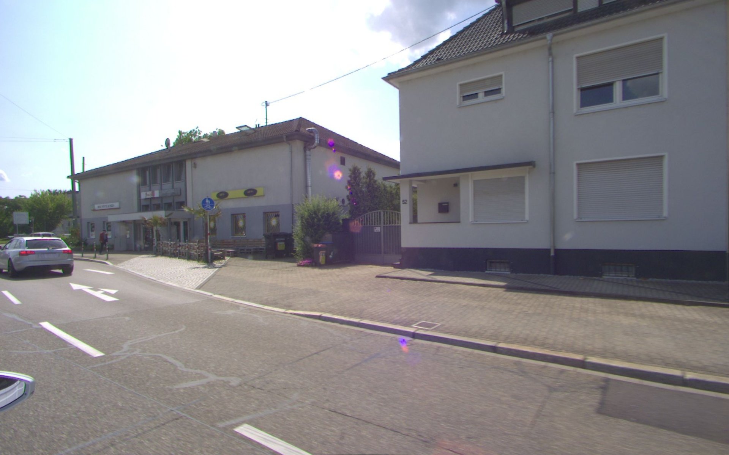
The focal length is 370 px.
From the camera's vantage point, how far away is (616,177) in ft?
33.1

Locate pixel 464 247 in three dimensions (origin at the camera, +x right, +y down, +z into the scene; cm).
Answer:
(327, 42, 1224)

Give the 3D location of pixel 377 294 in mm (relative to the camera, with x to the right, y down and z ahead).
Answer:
(298, 1383, 8928)

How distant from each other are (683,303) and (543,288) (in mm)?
2420

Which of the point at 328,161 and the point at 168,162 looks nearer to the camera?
the point at 328,161

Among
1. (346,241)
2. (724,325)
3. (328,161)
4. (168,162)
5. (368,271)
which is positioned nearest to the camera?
(724,325)

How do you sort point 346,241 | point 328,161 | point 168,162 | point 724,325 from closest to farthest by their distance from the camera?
point 724,325 < point 346,241 < point 328,161 < point 168,162

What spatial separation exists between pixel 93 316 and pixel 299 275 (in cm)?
636

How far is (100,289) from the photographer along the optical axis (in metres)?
10.6

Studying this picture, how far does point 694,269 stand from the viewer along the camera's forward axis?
30.0 ft

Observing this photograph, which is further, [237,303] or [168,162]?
[168,162]

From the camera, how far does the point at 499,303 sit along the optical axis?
743 centimetres

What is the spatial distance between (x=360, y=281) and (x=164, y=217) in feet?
61.0

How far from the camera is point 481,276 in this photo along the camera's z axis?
35.9 ft

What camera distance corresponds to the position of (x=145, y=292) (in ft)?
33.1

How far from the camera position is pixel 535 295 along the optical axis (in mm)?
8177

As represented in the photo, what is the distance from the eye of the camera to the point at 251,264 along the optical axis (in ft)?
54.4

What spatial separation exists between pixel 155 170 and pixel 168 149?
643 centimetres

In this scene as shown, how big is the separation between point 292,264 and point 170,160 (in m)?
17.5

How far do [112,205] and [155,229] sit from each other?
33.3 feet

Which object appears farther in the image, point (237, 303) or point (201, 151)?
point (201, 151)

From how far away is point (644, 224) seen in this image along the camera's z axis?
31.8ft

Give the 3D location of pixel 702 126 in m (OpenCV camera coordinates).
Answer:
(8.15, -2.50, 9.00)
